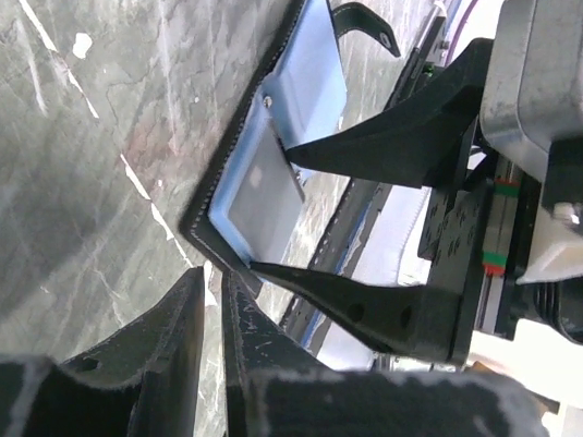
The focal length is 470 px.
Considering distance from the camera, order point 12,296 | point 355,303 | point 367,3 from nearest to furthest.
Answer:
point 12,296 → point 355,303 → point 367,3

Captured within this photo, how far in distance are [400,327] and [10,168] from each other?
5.11 inches

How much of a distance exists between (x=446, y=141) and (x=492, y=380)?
0.184 m

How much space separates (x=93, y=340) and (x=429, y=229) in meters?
0.160

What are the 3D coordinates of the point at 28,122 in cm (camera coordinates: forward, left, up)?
(11.7, 7.0, 2.6)

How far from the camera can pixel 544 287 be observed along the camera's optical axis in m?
0.176

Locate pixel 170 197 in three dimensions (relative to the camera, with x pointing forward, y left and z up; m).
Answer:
(0.185, 0.049, 0.008)

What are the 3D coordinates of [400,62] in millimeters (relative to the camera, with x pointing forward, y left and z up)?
(472, -103, 150)

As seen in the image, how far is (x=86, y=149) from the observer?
13.8cm

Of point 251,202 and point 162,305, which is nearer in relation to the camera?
point 162,305

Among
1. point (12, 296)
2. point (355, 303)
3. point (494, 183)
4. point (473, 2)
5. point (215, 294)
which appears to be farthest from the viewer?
point (473, 2)

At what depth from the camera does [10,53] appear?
0.108 m

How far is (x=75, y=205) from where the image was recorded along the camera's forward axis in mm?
140

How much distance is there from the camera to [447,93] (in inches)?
7.22

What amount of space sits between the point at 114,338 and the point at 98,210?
0.248 ft

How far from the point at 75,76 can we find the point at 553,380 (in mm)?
2599

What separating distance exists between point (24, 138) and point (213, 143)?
93 mm

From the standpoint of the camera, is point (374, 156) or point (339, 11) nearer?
point (374, 156)

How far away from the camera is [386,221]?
0.620 meters

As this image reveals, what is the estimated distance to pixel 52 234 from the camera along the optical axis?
134 millimetres

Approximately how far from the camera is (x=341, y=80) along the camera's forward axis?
0.300 meters

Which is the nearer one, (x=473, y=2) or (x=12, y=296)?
(x=12, y=296)

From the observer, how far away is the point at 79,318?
6.05 inches
